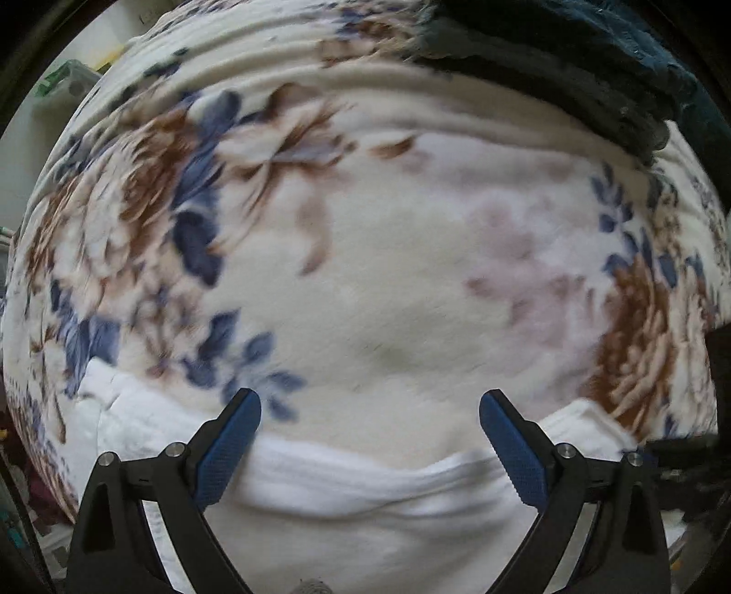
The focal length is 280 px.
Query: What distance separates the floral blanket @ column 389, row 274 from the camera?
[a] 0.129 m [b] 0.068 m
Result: [a] 0.129 m
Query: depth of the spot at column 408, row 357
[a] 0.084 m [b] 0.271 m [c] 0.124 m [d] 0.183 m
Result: [c] 0.124 m
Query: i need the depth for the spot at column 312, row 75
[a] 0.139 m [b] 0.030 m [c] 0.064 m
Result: [a] 0.139 m
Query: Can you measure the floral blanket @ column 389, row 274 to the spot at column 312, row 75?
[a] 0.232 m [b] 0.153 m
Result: [b] 0.153 m
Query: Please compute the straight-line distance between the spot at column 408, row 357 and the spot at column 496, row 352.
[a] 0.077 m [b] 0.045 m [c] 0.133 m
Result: [b] 0.045 m
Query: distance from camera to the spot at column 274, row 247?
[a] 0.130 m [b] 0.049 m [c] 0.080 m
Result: [a] 0.130 m
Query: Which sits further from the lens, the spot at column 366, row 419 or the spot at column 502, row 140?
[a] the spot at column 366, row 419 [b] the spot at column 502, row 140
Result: [b] the spot at column 502, row 140
